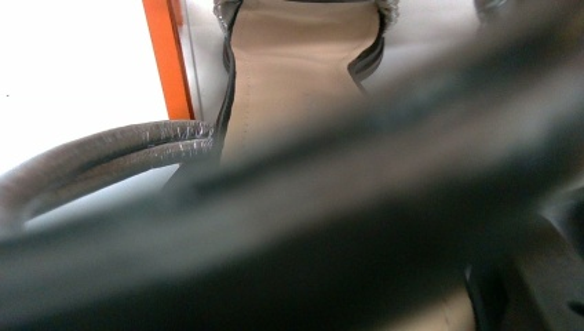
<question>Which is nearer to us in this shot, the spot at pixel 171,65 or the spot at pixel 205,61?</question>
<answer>spot at pixel 171,65</answer>
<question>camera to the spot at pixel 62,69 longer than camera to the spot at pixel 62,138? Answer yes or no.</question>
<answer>Yes.</answer>
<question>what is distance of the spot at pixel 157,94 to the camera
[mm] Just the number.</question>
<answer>153</answer>
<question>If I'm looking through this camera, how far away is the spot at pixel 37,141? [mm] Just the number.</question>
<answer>131</answer>
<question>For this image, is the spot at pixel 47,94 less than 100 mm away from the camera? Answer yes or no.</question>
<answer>No.</answer>
